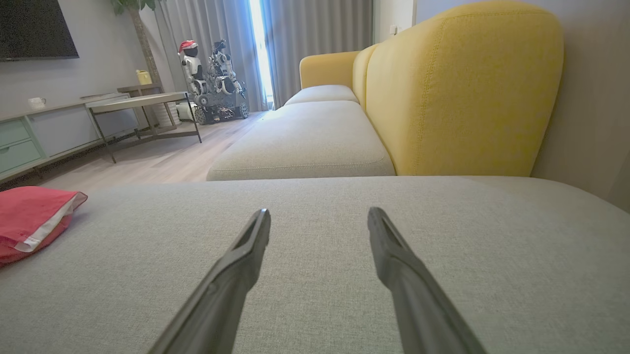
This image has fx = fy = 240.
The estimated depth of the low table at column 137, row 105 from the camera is 6 ft.
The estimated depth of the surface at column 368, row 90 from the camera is 5 ft.
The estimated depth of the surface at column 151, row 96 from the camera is 8 ft.
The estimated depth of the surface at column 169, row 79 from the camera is 11 ft.
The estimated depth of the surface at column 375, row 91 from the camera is 4 ft.
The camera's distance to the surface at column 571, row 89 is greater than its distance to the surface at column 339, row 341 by 1 ft.
